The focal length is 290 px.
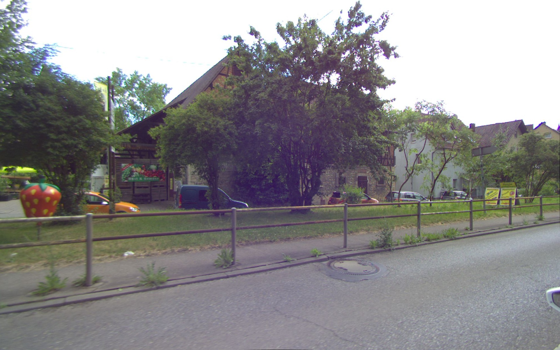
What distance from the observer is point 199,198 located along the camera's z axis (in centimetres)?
1468

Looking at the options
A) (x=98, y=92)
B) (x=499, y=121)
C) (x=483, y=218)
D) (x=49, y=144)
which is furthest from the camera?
(x=499, y=121)

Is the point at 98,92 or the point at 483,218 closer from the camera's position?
the point at 98,92

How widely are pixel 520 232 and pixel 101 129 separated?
12.8m

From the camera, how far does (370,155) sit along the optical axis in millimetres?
9774

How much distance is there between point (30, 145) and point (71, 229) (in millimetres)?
2733

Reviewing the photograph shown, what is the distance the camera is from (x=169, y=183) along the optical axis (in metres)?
22.8

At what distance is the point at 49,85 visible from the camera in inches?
305

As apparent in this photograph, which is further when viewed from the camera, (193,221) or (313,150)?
(313,150)

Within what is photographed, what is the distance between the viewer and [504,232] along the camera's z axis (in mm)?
8378

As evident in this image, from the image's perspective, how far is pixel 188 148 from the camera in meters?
8.86

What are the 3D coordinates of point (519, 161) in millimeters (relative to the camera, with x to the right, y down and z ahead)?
(14514, -918, 17576)

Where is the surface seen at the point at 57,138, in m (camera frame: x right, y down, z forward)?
(-5.77, -0.96, 7.39)

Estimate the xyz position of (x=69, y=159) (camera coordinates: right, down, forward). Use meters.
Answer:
(-6.25, -0.49, 8.43)

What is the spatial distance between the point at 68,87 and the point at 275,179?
14679 millimetres

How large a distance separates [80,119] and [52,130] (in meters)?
0.69

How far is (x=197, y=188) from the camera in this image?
14.8 meters

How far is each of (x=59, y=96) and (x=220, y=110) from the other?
14.9 feet

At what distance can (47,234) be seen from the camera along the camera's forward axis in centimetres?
675

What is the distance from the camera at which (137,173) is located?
22013 millimetres

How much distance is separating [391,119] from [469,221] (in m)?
5.96

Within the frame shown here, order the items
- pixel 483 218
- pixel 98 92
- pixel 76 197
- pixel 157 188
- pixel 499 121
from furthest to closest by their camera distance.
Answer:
pixel 499 121
pixel 157 188
pixel 483 218
pixel 76 197
pixel 98 92

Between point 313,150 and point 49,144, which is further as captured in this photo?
point 313,150
